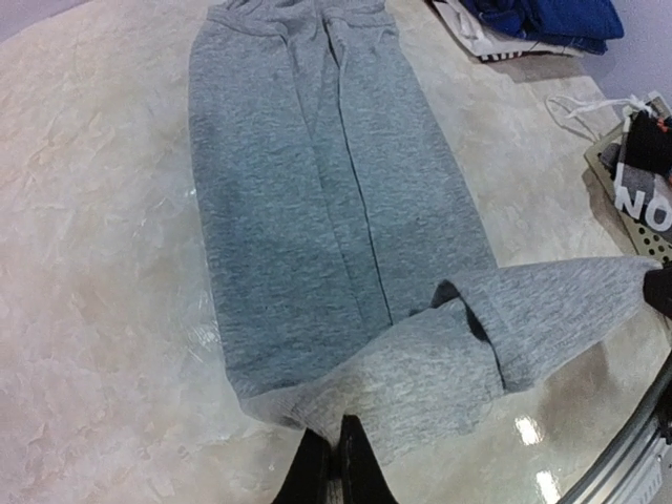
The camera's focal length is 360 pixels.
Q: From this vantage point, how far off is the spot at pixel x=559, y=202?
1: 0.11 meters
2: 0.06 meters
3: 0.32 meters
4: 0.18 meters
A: 3
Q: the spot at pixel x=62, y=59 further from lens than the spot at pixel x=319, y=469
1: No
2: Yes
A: 2
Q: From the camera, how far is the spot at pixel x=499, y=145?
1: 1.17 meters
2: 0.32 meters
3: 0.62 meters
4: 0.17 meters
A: 2
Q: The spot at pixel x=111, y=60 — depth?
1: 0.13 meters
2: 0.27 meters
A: 2
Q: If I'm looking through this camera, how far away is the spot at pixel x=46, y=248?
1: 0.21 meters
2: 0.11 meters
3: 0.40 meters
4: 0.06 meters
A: 1
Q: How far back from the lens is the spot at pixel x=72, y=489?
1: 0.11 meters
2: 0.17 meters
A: 2
